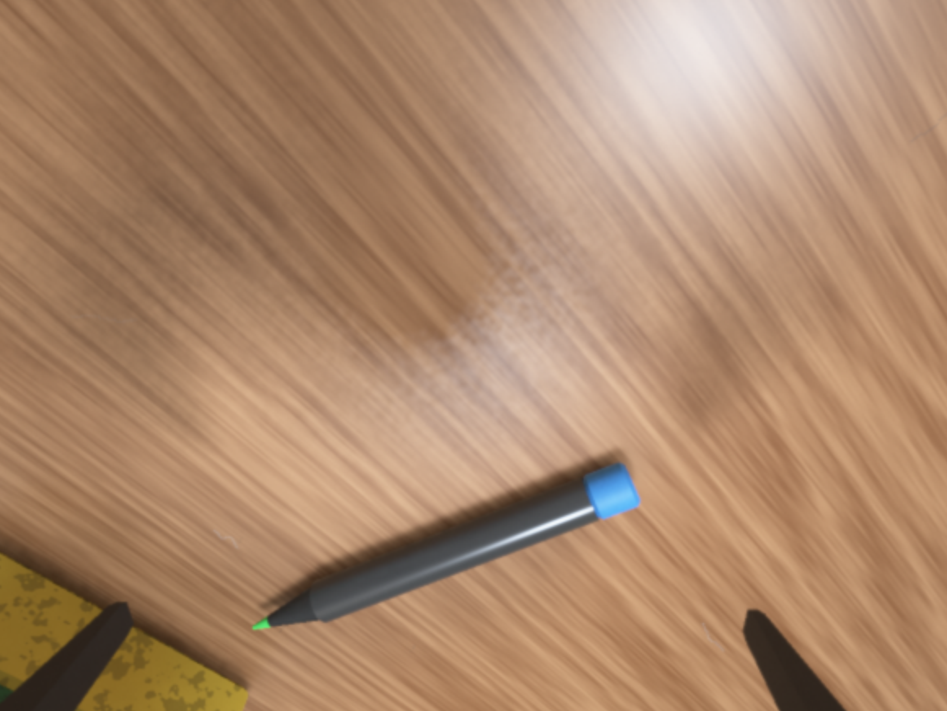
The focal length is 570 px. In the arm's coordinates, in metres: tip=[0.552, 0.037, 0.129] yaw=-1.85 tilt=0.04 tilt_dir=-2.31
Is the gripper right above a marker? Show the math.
Marker: at (462, 547)
Spot straight below the gripper: (444, 471)
Offset right in the picture ≈ 0.004 m
Offset up in the picture ≈ -0.014 m
Picture right, in the arm's axes = (cos(yaw), sin(yaw)) = (cos(-1.85), sin(-1.85)) = (-0.276, -0.961)
Picture up, in the arm's axes = (-sin(yaw), cos(yaw)) = (0.961, -0.276)
Move = offset right × picture right + offset up × picture up = 0.004 × (-0.276, -0.961) + (-0.014) × (0.961, -0.276) = (-0.015, 0.000) m
Target = tip + move = (0.552, 0.037) + (-0.015, 0.000) = (0.537, 0.037) m
Length of the move = √((-0.015)² + 0.000²) = 0.015 m
Lined up (within 0.02 m)? 0.015 < 0.02, so yes
